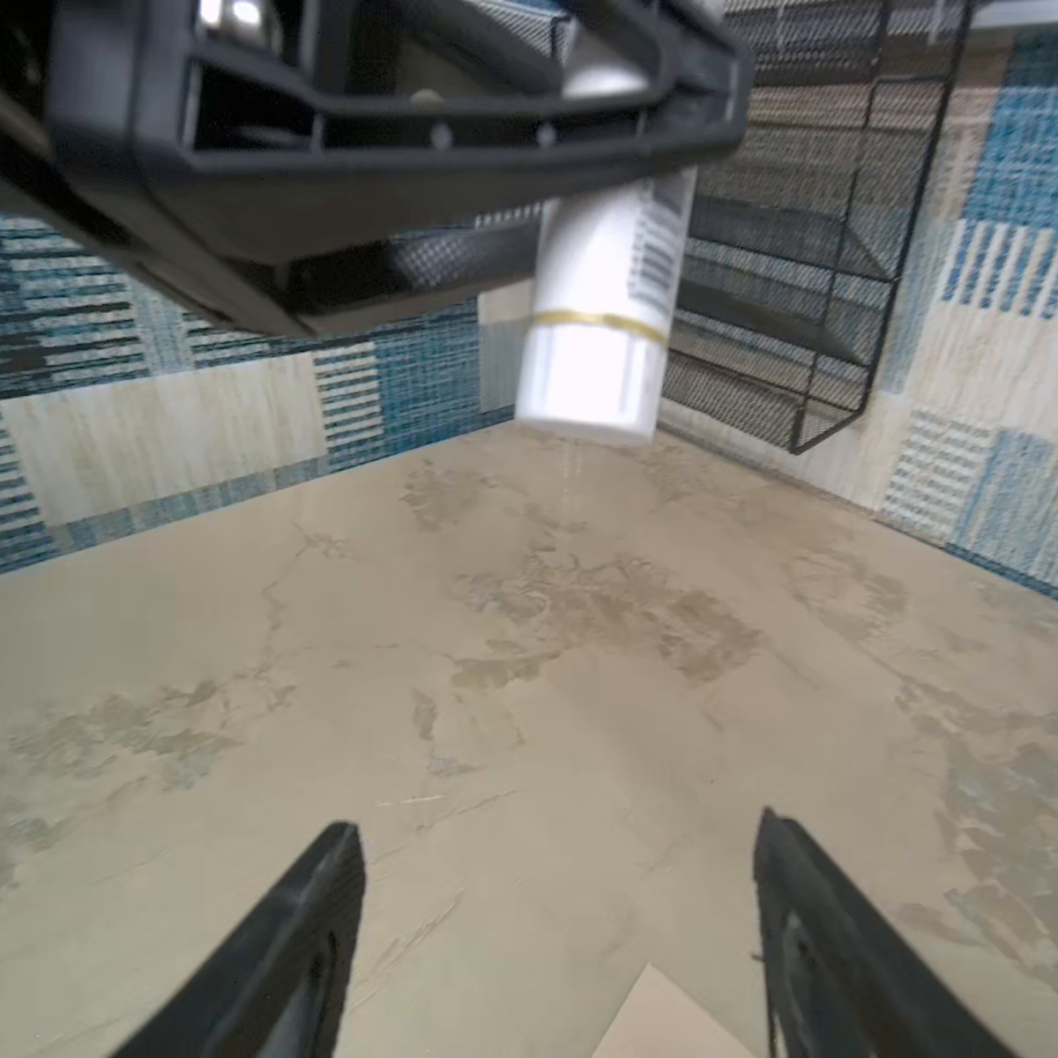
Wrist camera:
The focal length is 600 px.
gripper aperture needed for the white cylindrical tube at (609, 255)? (Unit: cm) Return JSON.
=> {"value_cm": 2.3}
At what distance from the camera does the white cylindrical tube at (609, 255) appear? (Unit: cm) Return JSON.
=> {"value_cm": 9.2}
What length does the small translucent round cap at (592, 376) have? (Unit: cm) Return JSON.
=> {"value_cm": 2.3}
How much is the distance from the white cylindrical tube at (609, 255) to the small translucent round cap at (592, 376)? (Unit: cm) Return JSON.
=> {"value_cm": 1.8}
